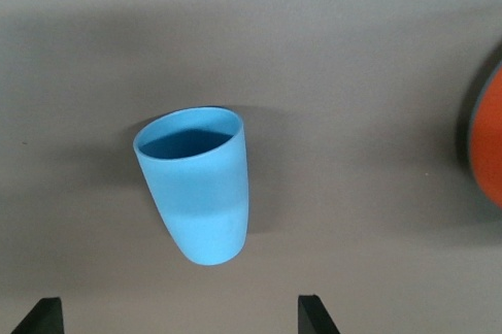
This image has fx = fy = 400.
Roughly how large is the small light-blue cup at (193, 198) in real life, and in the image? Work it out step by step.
Actual size ≈ 12.2 cm
Endpoints: (186, 109), (199, 263)
Size in pixels = √((199 − 186)² + (263 − 109)²) = 155 px
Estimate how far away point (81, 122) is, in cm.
31.7
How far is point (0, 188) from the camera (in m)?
0.34
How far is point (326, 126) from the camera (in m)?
0.31
